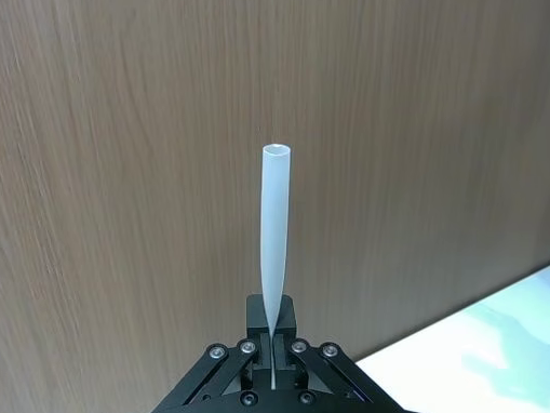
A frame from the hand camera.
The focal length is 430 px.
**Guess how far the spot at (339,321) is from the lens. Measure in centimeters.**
Depth: 47.7 cm.

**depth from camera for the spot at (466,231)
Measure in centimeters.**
Depth: 55.4 cm.

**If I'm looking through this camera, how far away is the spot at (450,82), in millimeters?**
It's roughly 440 mm from the lens.

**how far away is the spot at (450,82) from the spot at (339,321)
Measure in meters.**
Looks like 0.277 m.

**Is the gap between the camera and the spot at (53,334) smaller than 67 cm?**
Yep.

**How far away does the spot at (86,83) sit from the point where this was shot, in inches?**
I'd say 10.1 in.

